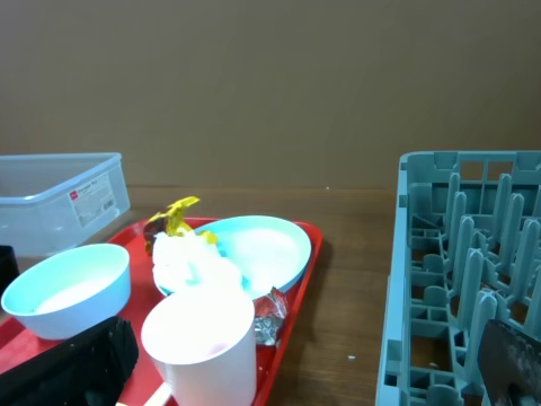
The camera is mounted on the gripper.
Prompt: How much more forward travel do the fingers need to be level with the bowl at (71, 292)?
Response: 0.260m

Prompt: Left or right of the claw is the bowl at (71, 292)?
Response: left

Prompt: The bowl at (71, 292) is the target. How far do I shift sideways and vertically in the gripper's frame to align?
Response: left 0.267m, then down 0.195m

